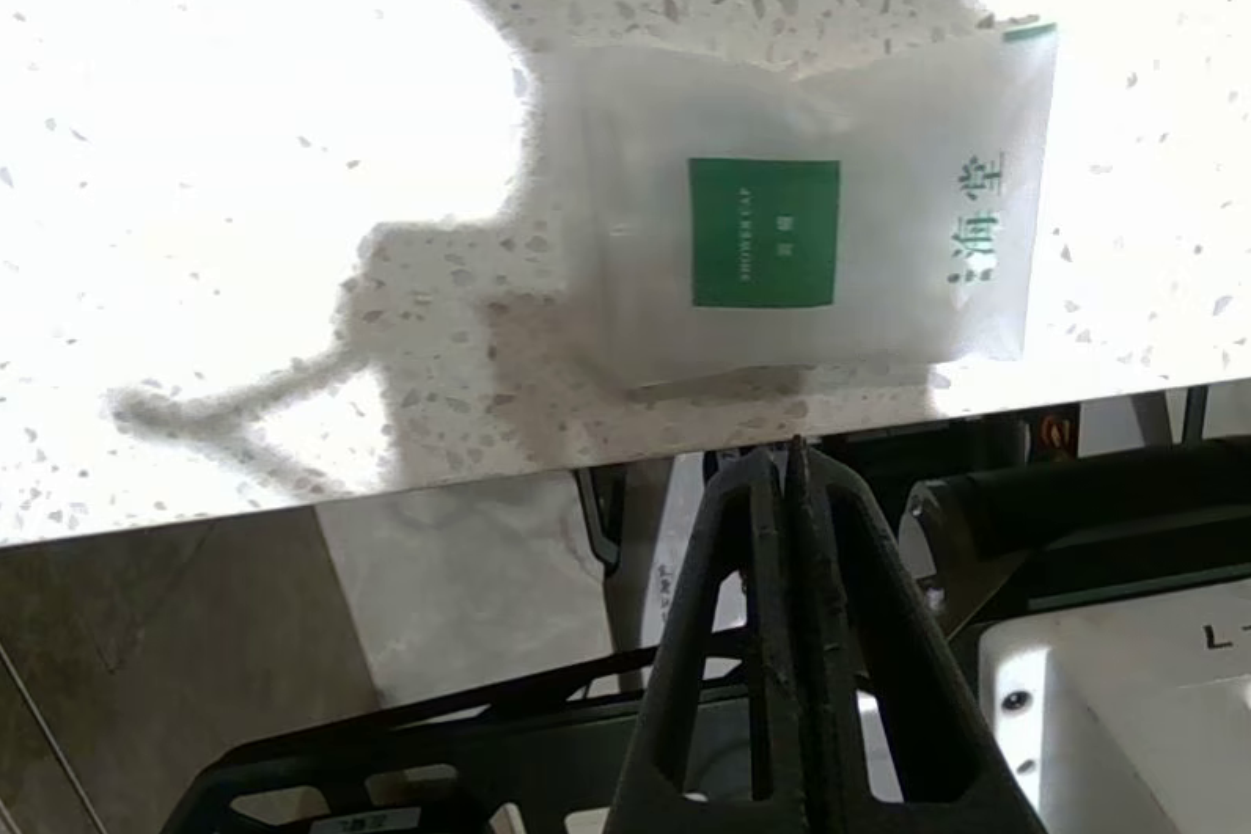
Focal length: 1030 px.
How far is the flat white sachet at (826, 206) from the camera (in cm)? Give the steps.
Actual size: about 9.0 cm
Opposite edges: (581, 218), (1037, 196)
Apparent size = sqrt((1037 - 581)^2 + (218 - 196)^2) = 457 px
Distance from the camera = focal length * actual size / apparent size = 1030 * 9.0 / 457 = 20.3 cm
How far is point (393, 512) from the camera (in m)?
1.20
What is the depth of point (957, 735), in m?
0.09
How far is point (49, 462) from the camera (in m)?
0.23
